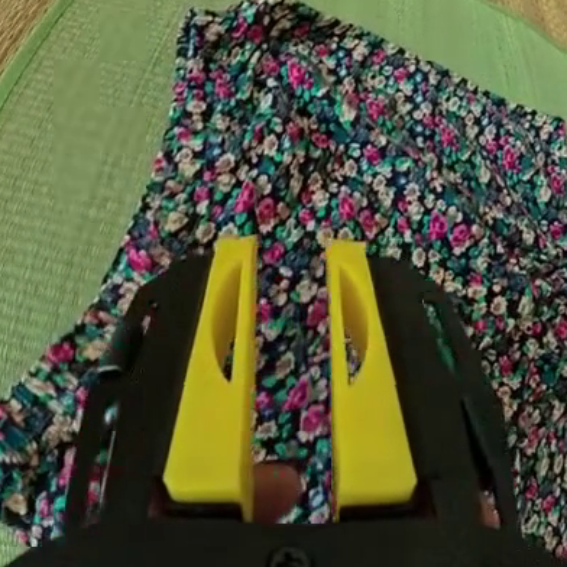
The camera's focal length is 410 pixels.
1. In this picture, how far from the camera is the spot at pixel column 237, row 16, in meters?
0.282
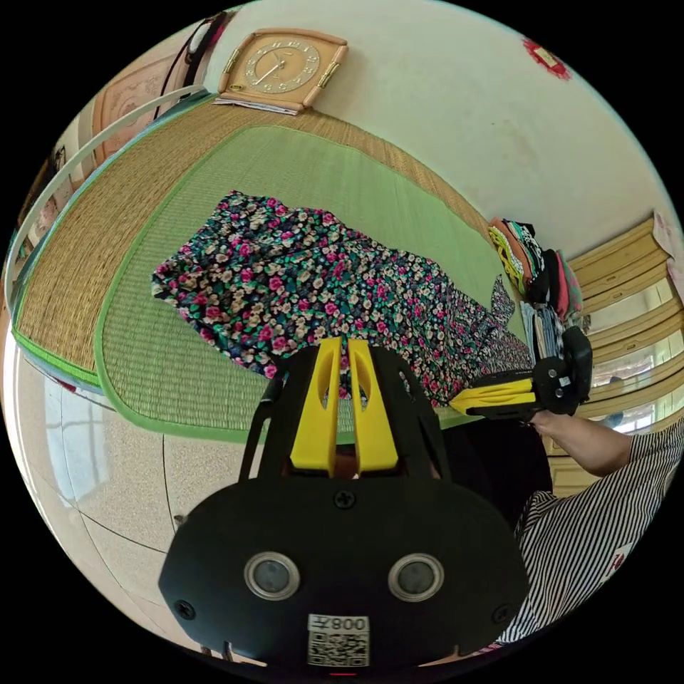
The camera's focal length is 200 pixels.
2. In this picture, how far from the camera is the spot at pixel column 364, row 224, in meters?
0.375
